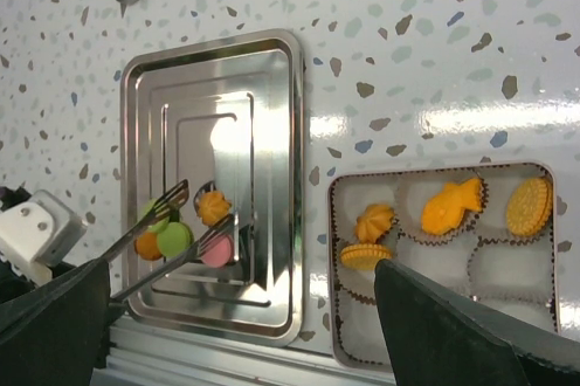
Is the green round cookie at (x=174, y=239)'s pixel column index in the image lower than the orange flower cookie at (x=374, y=221)'s? -> Yes.
After a horizontal flip of this frame, like a selfie preview, where would the green round cookie at (x=174, y=239) appear: left or right? -> Right.
Dragging the mouse pointer from the orange fish-shaped cookie at (x=442, y=213) to the orange round sandwich cookie at (x=531, y=201) in this image, which way would it move, left or right? -> Right.
To keep the pink round cookie at (x=219, y=254) from colliding with the orange flower cookie at (x=374, y=221), which sideways direction in the image should it not be moved, right or left? -> Right.
A vertical line starts at the photo's centre and slides sideways. To cross the orange round sandwich cookie at (x=531, y=201) before reaching a side edge, which way should it slide, left or right? -> Right.
If I drag the pink round cookie at (x=219, y=254) straight away from the orange fish-shaped cookie at (x=442, y=213), which way does it move in the image, right or left? -> Left.
